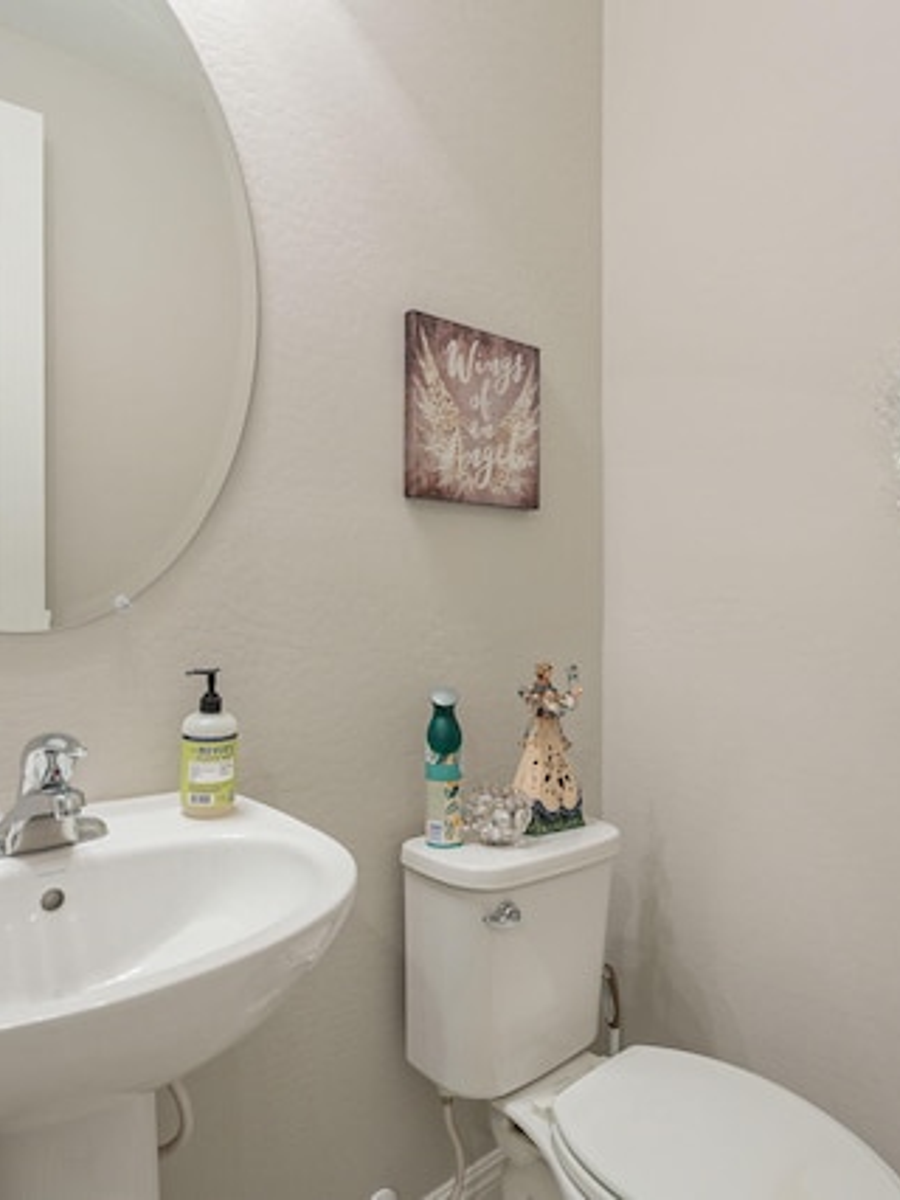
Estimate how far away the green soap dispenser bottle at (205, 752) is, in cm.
97.3
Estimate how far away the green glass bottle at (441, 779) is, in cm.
123.8
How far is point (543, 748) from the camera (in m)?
1.305
